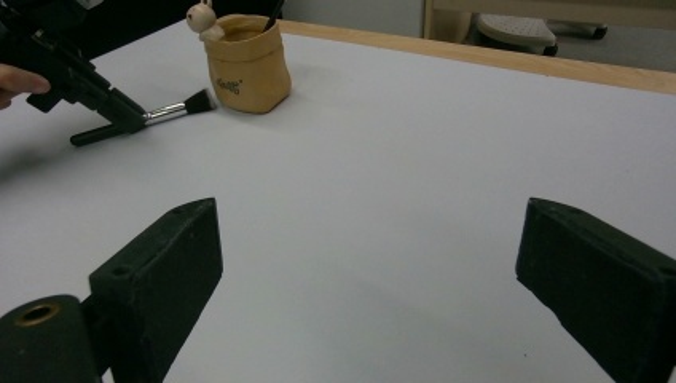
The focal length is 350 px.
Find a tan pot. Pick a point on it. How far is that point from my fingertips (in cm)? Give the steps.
Where the fingertips would meet: at (364, 211), depth ≈ 11.2 cm
Tan pot: at (249, 75), depth ≈ 33.4 cm
Ahead = object depth − fingertip depth = 33.4 − 11.2 = 22.2 cm
Right of the fingertips ≈ -9.4 cm
Down from the fingertips ≈ -11.8 cm
Distance = √(ahead² + right² + down²) = √(22.2² + (-9.4)² + (-11.8)²) = 26.8 cm
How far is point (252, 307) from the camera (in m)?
0.21
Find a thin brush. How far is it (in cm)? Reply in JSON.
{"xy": [198, 104], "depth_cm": 37.5}
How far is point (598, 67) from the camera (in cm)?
40.2
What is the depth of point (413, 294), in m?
0.20
